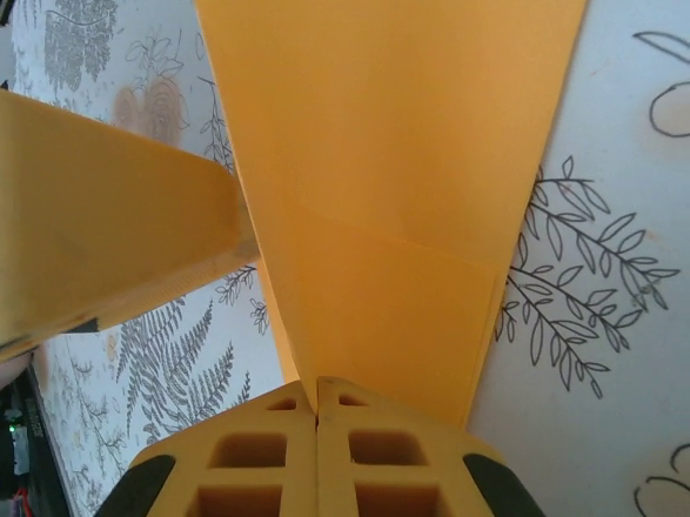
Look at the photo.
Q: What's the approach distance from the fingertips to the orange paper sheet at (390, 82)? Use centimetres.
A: 3.5
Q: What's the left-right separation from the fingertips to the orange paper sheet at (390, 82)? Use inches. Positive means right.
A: +0.6
